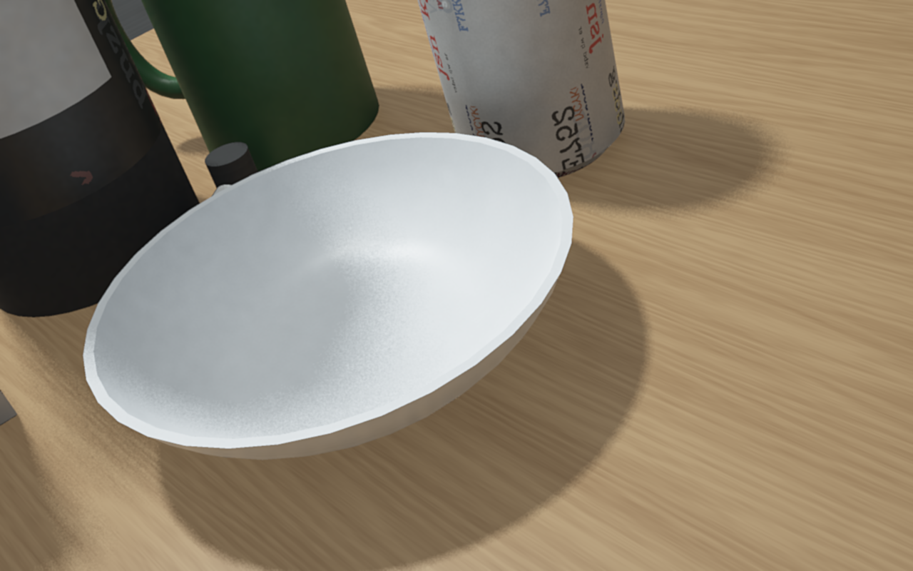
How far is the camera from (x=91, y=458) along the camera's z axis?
0.988 ft

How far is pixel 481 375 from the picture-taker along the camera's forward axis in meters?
0.25

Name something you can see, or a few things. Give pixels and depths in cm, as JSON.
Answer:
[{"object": "cap", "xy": [230, 164], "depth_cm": 39.7}]

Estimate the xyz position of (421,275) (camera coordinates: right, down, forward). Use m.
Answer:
(-0.011, -0.003, 0.327)

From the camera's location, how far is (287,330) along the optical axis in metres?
0.32

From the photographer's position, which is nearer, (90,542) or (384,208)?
(90,542)

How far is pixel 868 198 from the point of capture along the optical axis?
1.010ft

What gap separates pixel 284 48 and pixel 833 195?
210 millimetres

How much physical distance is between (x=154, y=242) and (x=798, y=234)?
202mm

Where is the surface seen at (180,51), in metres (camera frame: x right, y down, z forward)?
(-0.108, -0.092, 0.397)

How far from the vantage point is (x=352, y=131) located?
16.74 inches

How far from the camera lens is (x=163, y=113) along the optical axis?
50.5cm

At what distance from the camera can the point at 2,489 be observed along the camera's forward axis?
30.0 cm

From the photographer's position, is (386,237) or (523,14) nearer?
(523,14)

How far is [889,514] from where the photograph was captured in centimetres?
21.8

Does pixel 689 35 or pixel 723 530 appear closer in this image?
pixel 723 530

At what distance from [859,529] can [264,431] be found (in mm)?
155

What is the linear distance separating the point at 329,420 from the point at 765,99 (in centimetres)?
20.2
